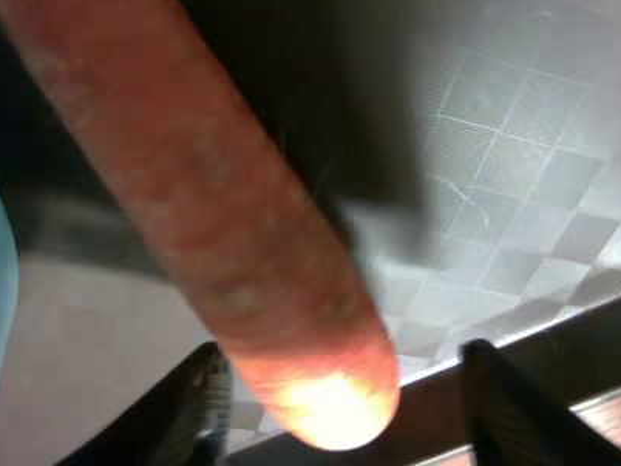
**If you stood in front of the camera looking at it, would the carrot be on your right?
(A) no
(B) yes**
B

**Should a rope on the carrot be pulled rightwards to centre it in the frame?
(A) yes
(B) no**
A

